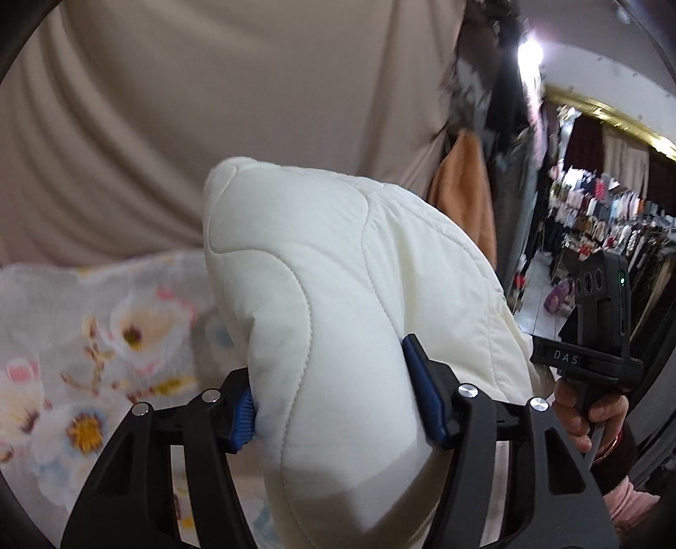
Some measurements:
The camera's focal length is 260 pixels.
1. Camera-to-folded cream quilted jacket at (x=338, y=295) range?
~9.5cm
2. Camera-to-spot at pixel (x=156, y=308) range?
~36.9cm
3. Camera-to-beige curtain at (x=211, y=105) range?
~34.5cm
4. Camera-to-orange garment at (x=464, y=190) range?
~73.9cm
5. Camera-to-spot at pixel (x=522, y=174) range?
~64.2cm
6. Camera-to-spot at pixel (x=349, y=235) range?
~11.9cm
